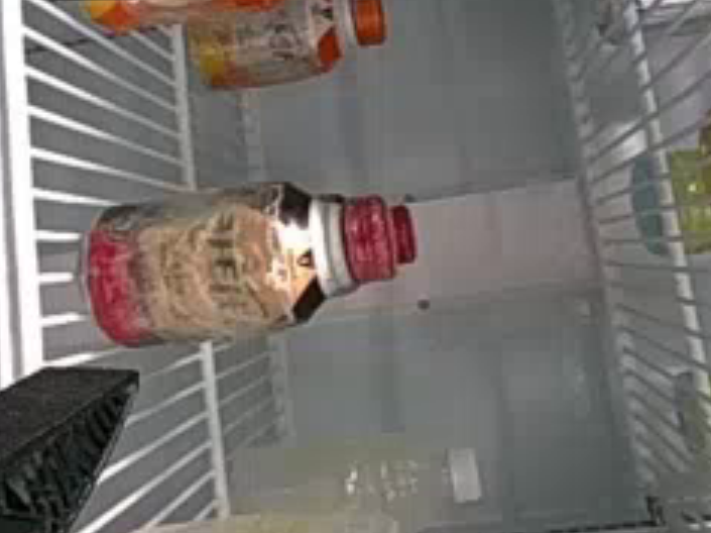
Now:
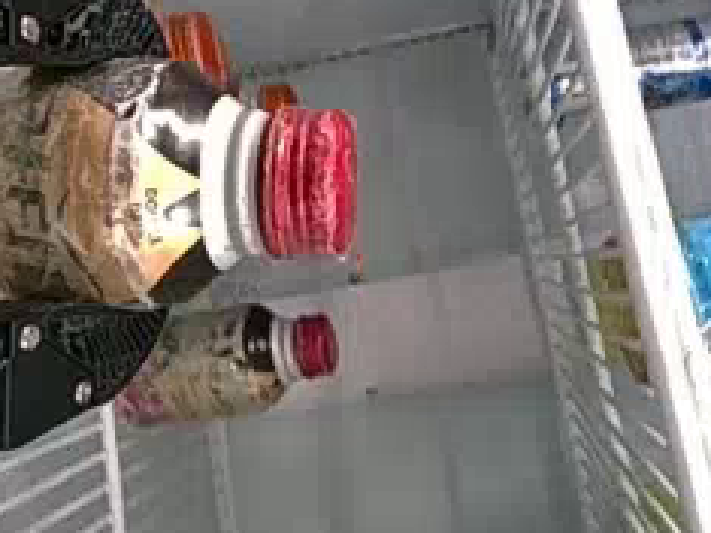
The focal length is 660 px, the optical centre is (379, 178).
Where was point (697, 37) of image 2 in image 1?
out of view
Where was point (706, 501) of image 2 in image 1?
out of view
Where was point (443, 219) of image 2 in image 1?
[499, 142]
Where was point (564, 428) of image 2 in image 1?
[609, 339]
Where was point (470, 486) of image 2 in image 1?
[517, 395]
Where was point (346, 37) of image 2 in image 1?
out of view
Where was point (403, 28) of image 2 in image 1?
out of view
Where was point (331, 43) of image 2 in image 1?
out of view
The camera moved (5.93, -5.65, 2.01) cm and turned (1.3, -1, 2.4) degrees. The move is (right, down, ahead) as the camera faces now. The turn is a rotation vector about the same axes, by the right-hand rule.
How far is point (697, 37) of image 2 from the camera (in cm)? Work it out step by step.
In image 1: out of view, so can't triangulate
Estimated depth: about 38.2 cm
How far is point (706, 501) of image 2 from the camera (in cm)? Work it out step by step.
In image 1: out of view, so can't triangulate
Estimated depth: about 18.2 cm
